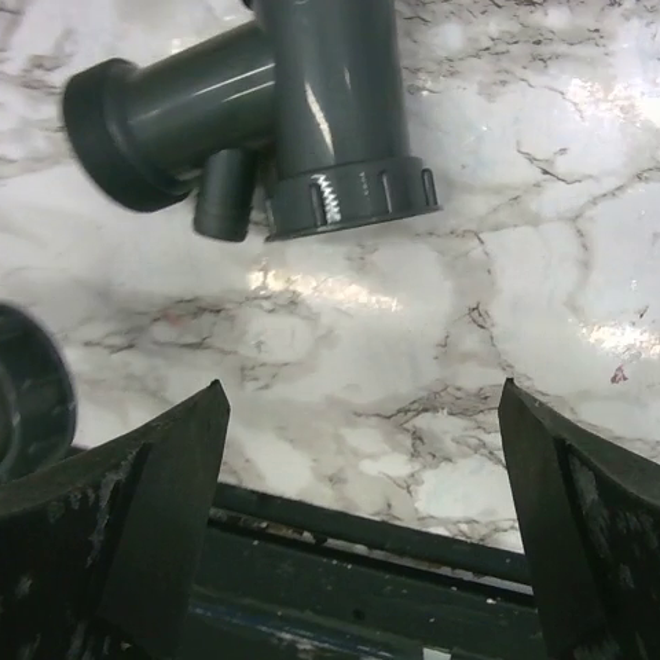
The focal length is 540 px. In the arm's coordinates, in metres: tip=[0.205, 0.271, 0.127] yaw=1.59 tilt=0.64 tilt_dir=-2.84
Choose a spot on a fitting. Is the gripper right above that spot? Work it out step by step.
Fitting: at (312, 110)
Going straight down, the gripper lands at: (418, 314)
Error right in the picture ~ -0.027 m
Error up in the picture ~ 0.083 m
Picture right, in the arm's axes = (cos(yaw), sin(yaw)) = (cos(1.59), sin(1.59)) = (-0.019, 1.000)
Picture up, in the arm's axes = (-sin(yaw), cos(yaw)) = (-1.000, -0.019)
Move = error right * picture right + error up * picture up = -0.027 * (-0.019, 1.000) + 0.083 * (-1.000, -0.019) = (-0.082, -0.029) m
Target = tip + move = (0.205, 0.271) + (-0.082, -0.029) = (0.123, 0.242) m
Length of the move = sqrt((-0.082)**2 + (-0.029)**2) = 0.087 m
Lined up (within 0.02 m)? 0.087 >= 0.02, so no
